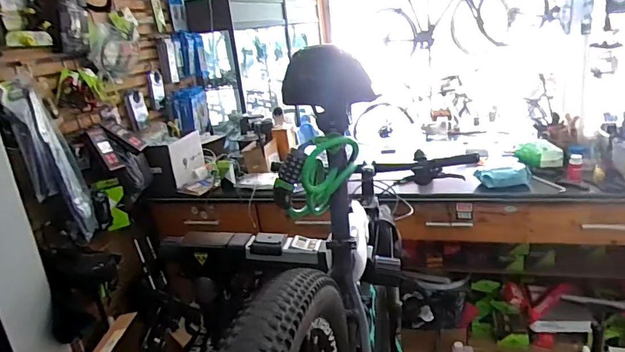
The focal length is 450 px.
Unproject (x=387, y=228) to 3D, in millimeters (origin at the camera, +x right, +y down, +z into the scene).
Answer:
(197, 136, 1185)

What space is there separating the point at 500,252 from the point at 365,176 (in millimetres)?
1221

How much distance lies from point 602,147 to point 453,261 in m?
0.855

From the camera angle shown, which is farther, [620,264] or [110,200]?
[110,200]

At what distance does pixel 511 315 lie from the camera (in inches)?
87.43

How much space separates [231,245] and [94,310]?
5.057ft

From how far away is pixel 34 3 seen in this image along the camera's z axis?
219.3cm

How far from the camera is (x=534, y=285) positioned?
2.241m

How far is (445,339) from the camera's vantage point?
2139 mm

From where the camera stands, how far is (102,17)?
2.485 metres

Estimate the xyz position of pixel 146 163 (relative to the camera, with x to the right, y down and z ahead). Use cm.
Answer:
(-93.6, -7.2, 256.4)

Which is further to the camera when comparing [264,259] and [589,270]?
[589,270]

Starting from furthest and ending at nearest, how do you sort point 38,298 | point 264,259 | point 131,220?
point 131,220, point 38,298, point 264,259

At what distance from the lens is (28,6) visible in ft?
7.108

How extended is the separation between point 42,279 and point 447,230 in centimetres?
166.2

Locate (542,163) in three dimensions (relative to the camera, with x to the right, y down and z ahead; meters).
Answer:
(1.035, -0.058, 2.042)

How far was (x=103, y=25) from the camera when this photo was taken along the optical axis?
2.492 metres

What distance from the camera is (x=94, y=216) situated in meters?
2.207

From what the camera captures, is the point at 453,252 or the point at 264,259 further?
the point at 453,252

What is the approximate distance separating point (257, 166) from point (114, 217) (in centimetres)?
79.5

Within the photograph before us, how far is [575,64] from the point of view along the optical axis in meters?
2.126

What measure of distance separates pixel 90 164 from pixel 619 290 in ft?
8.746

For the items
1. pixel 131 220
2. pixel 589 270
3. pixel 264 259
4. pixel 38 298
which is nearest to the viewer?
pixel 264 259
